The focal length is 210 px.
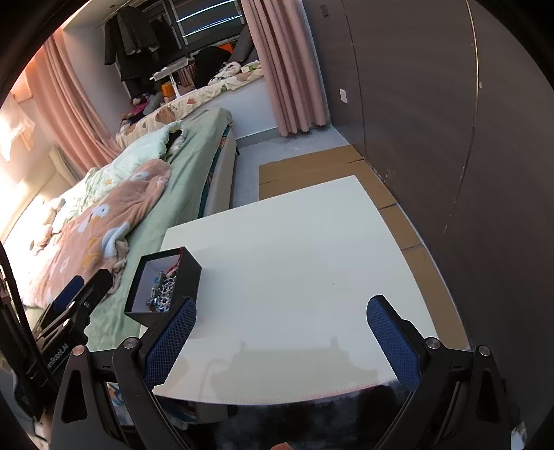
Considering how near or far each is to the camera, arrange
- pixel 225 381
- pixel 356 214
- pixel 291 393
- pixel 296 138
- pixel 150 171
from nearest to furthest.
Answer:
pixel 291 393 < pixel 225 381 < pixel 356 214 < pixel 150 171 < pixel 296 138

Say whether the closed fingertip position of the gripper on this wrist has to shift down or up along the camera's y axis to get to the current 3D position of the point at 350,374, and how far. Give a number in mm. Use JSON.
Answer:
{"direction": "down", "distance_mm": 112}

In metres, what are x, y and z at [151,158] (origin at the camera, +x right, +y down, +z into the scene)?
(-0.550, -0.345, 0.752)

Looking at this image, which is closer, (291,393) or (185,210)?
(291,393)

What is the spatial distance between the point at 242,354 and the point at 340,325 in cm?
12.9

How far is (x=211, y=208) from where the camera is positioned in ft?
2.62

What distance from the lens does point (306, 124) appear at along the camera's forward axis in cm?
151.2

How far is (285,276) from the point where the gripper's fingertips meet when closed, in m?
0.18

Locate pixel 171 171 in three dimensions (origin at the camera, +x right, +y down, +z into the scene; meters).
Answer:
(-0.422, -0.262, 0.730)

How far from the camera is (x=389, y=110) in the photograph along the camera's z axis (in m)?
0.68

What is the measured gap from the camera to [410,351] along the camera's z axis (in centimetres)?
6.1

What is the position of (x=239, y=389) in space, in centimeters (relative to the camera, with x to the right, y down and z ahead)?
(-4.8, 18.2, 20.7)

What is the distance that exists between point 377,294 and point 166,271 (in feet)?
1.16

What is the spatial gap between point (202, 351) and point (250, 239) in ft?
0.67

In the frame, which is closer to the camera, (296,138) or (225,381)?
(225,381)

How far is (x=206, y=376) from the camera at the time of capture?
0.23m

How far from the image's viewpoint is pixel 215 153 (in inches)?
41.05

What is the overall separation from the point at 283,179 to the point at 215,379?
3.829 feet

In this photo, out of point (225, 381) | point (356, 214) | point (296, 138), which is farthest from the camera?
point (296, 138)

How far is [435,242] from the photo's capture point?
25.34 inches

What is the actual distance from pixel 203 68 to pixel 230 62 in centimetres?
24.7

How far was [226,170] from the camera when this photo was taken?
3.699ft

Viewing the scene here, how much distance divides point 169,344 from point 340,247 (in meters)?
0.27

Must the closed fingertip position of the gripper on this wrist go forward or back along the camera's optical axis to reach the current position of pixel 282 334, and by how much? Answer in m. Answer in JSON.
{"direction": "forward", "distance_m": 0.119}

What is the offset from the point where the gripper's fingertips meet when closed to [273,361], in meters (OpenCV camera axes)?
(-0.009, 0.110, 0.097)

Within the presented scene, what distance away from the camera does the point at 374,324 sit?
0.10 m

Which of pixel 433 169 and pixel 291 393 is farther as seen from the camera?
pixel 433 169
